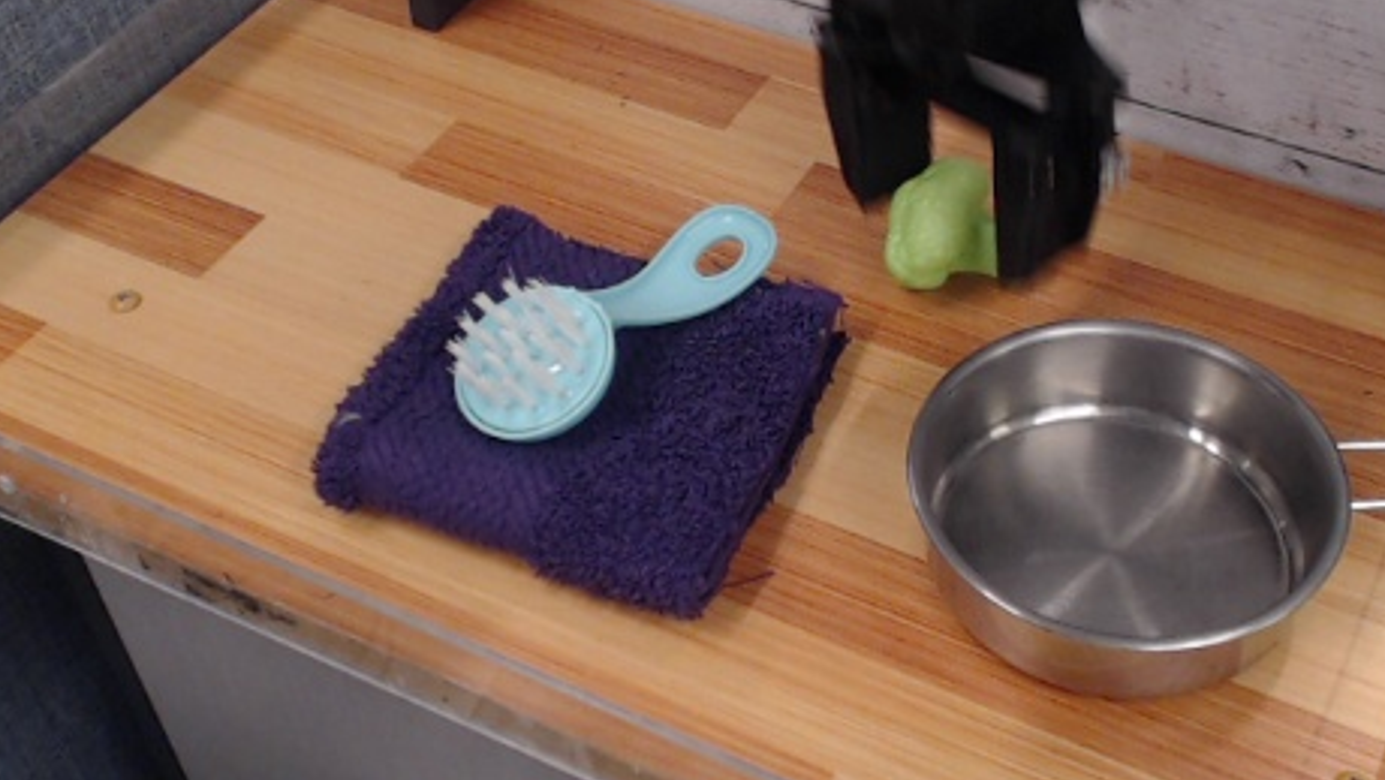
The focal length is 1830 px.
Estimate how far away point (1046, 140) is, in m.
0.434
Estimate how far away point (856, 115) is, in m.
0.487
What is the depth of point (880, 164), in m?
0.503
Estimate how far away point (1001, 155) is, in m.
0.443
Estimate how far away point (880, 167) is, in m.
0.504
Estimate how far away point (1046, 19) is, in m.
0.446
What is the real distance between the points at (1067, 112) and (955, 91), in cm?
3.7
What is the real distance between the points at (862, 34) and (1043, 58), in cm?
6.3
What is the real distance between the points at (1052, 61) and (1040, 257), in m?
0.053
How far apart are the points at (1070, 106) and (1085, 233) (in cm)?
4.6
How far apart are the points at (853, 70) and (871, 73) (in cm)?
0.7
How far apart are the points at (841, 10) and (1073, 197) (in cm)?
7.9
